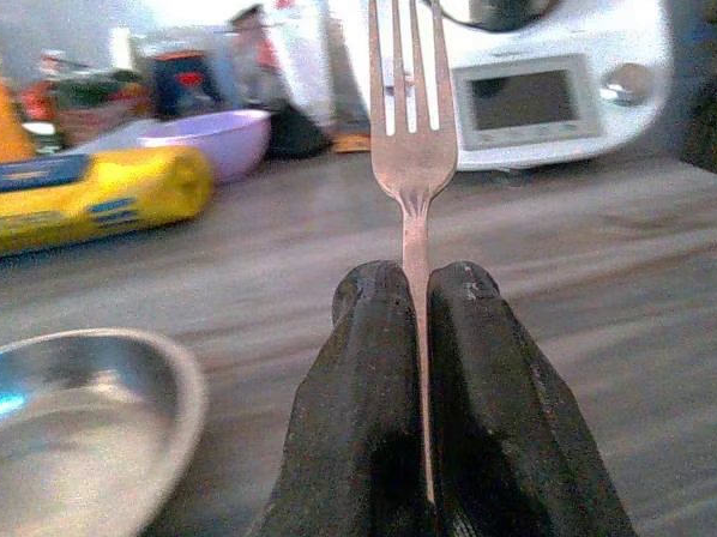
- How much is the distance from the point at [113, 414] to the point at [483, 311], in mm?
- 178 mm
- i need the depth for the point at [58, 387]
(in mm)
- 212 mm
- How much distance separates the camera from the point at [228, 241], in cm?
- 38.5 cm
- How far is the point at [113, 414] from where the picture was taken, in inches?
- 7.8 in
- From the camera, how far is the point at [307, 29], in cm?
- 58.5 cm
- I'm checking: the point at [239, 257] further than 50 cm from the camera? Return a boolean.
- false
